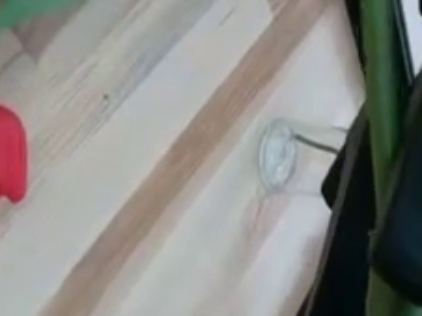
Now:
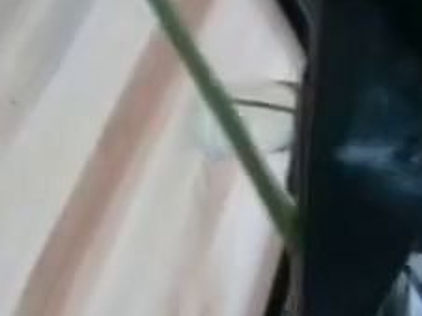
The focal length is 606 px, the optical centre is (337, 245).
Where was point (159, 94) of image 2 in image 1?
[234, 116]
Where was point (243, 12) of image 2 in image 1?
[326, 58]
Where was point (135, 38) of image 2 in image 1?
[226, 60]
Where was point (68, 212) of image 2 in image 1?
[126, 210]
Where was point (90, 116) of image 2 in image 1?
[169, 125]
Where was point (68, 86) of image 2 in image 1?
[156, 93]
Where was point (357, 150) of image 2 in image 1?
moved
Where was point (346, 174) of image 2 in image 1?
moved
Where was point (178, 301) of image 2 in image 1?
out of view
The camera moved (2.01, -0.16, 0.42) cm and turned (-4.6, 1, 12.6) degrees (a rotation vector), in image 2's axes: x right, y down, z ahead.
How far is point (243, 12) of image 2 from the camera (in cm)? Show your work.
Match in image 1: (326, 58)
Lens distortion: small
Without the rotation = (326, 58) rotated by (4.6, -1, -12.6) degrees = (268, 12)
Shift in x = 268 - 243 = 25 px
Pixels from centre = 268 - 337 = -69 px
Depth = (focal length * move right - pixels from centre * move ahead) / shift = (606 * 2.01 - (-69) * 0.42) / 25 = (1218.06 - (-28.98)) / 25 = 1247.04 / 25 = 49.9 cm
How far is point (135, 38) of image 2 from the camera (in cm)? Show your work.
Match in image 1: (226, 60)
Lens distortion: small
Without the rotation = (226, 60) rotated by (4.6, -1, -12.6) degrees = (168, 36)
Shift in x = 168 - 135 = 33 px
Pixels from centre = 168 - 337 = -169 px
Depth = (focal length * move right - pixels from centre * move ahead) / shift = (606 * 2.01 - (-169) * 0.42) / 33 = (1218.06 - (-70.98)) / 33 = 1289.04 / 33 = 39.1 cm
